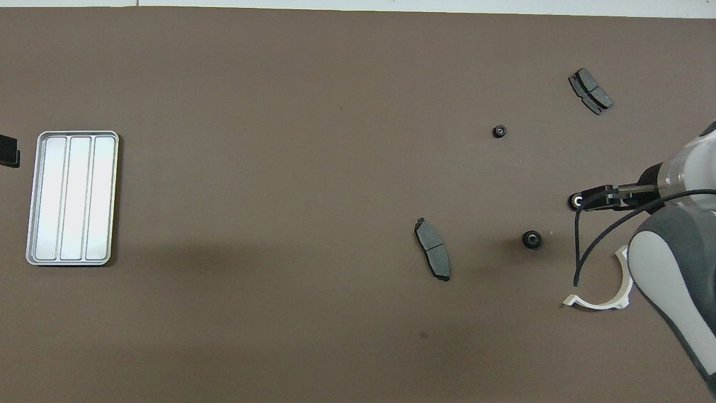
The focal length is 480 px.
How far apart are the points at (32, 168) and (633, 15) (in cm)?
116.6
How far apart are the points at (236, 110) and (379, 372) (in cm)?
53.6
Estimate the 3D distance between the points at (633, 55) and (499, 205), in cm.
39.4
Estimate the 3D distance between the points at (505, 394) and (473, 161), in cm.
41.4
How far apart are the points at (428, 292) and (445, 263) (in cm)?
6.1
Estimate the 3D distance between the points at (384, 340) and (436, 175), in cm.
31.0
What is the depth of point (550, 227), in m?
0.882
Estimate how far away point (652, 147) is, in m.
0.894
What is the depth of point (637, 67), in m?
0.925
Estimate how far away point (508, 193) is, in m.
0.887
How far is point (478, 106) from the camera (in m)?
0.904
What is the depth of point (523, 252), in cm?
86.6
